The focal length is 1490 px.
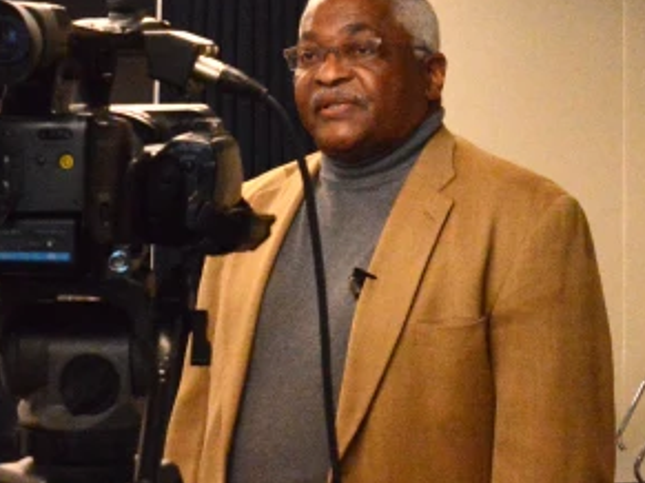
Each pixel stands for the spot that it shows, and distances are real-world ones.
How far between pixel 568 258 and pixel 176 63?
0.74 meters

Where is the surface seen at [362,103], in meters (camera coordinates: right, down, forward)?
(0.05, -0.18, 1.95)

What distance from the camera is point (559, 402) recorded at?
1787 millimetres

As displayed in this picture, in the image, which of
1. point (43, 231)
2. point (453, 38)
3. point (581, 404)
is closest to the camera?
point (43, 231)

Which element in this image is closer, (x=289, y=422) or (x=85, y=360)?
(x=85, y=360)

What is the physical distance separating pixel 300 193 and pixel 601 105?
11.6 ft

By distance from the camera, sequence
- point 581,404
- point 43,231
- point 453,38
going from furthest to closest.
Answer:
point 453,38
point 581,404
point 43,231

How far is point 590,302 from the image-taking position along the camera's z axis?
1855 millimetres

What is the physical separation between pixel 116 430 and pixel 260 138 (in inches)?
172

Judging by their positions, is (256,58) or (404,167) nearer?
(404,167)

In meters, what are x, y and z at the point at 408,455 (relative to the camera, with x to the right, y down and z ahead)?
(0.10, 0.26, 1.82)

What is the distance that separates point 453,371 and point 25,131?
77cm

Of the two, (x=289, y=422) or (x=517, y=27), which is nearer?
(x=289, y=422)

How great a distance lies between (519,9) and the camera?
538 cm

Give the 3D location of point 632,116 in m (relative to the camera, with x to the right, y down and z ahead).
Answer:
(1.08, -0.44, 5.42)

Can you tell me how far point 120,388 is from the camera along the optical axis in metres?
1.23

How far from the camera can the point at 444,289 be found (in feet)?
6.05

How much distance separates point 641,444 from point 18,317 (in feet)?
14.9

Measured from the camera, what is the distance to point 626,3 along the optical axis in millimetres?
5418

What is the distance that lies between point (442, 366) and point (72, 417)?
0.69 m

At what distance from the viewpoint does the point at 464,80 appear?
5346 mm

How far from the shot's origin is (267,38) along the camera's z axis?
5.60 meters

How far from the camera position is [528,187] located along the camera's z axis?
6.23 ft
